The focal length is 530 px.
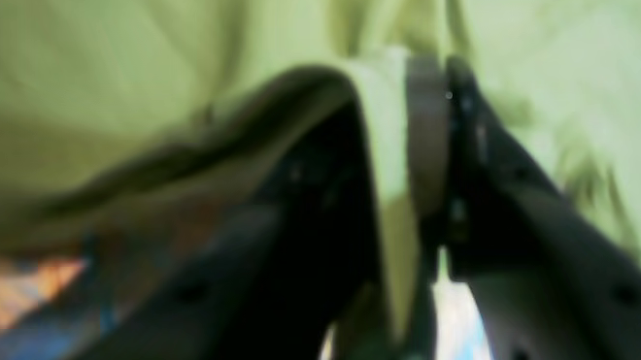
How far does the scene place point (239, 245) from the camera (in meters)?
0.076

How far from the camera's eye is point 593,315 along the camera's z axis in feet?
0.188

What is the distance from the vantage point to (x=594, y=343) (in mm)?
56

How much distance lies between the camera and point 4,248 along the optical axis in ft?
0.740

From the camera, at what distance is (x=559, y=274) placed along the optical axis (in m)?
0.064

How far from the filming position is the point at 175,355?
60 millimetres

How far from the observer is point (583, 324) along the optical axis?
0.192 ft

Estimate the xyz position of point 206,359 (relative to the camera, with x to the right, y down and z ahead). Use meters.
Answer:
(-0.011, 0.018, 0.060)

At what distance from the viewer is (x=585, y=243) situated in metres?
0.067

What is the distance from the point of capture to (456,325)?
30.3 centimetres

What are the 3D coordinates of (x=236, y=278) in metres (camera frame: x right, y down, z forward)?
(-0.010, 0.012, 0.070)
